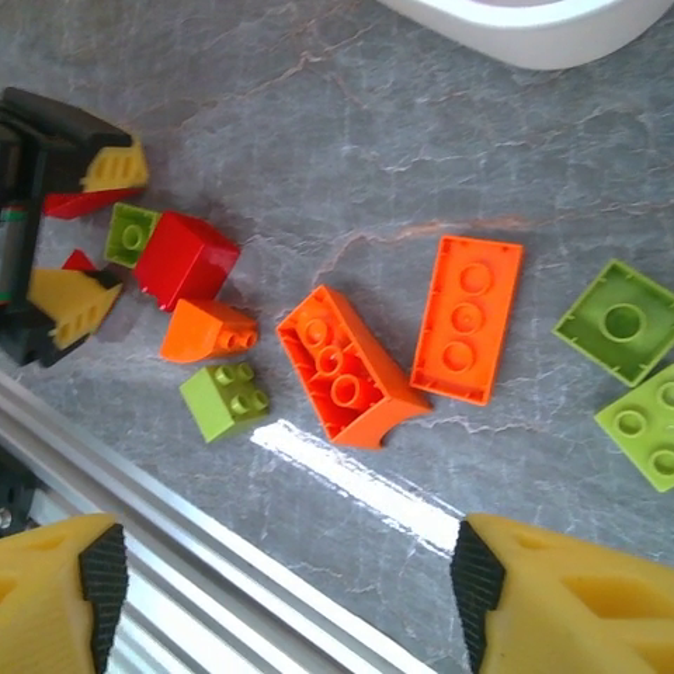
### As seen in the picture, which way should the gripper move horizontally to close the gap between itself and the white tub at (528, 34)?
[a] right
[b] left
[a]

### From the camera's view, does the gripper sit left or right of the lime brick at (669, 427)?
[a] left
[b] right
[a]

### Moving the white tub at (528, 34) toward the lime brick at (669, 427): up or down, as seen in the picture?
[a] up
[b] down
[b]

